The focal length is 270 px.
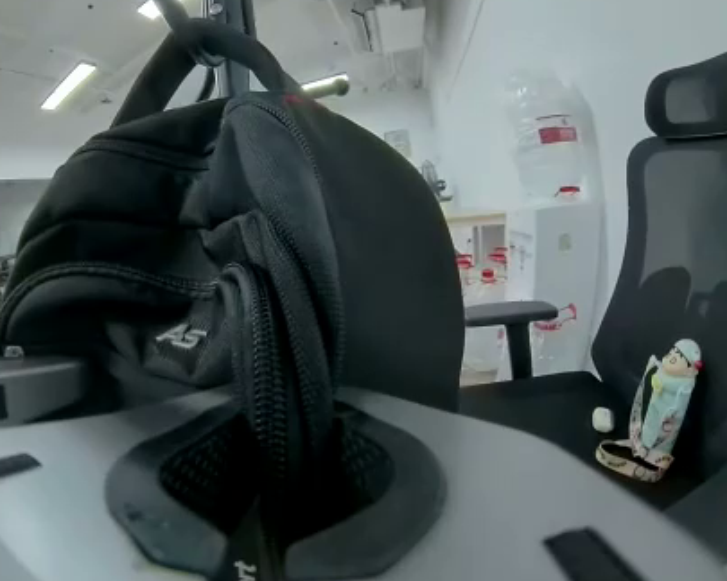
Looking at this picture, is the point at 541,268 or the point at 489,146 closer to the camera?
the point at 541,268

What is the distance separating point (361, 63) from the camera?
3.17 metres

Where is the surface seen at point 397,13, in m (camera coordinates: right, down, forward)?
(0.524, -2.629, 1.904)

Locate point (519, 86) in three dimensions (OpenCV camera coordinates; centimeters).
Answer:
(63.8, -72.3, 83.6)

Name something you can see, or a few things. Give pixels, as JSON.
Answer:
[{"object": "backpack", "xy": [237, 232]}]

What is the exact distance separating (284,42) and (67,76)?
2732mm

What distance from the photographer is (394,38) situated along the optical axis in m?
2.35

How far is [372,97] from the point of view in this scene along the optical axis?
4.03 m

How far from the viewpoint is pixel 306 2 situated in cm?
194.8

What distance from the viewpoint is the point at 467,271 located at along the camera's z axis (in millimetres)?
1500

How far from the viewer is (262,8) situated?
1854mm

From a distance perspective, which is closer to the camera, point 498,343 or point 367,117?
point 498,343

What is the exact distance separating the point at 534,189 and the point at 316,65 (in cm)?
401.7

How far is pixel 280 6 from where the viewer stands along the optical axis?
6.236 ft

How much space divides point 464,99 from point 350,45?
168.2cm

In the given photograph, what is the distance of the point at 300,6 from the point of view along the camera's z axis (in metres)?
1.98

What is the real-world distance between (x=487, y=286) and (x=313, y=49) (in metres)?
3.90

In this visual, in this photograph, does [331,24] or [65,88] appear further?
[331,24]
